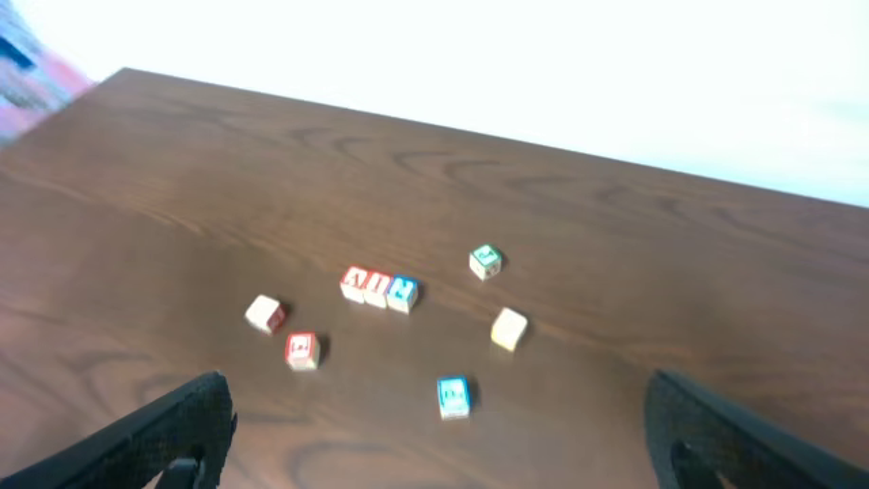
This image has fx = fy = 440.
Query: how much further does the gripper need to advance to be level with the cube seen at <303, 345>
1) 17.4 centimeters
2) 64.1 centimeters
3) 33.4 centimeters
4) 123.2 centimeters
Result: 3
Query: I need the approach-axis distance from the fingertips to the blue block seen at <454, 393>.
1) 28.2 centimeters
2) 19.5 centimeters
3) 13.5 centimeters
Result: 1
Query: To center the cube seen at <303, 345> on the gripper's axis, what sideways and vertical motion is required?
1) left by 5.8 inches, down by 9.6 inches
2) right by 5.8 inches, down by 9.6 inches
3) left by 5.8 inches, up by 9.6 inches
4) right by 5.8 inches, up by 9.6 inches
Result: 1
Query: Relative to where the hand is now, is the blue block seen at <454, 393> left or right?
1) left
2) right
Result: 2
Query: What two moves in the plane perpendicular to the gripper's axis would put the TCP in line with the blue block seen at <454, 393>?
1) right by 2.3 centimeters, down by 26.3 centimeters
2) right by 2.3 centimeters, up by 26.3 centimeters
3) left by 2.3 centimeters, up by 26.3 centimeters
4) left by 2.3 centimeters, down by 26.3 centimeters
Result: 1
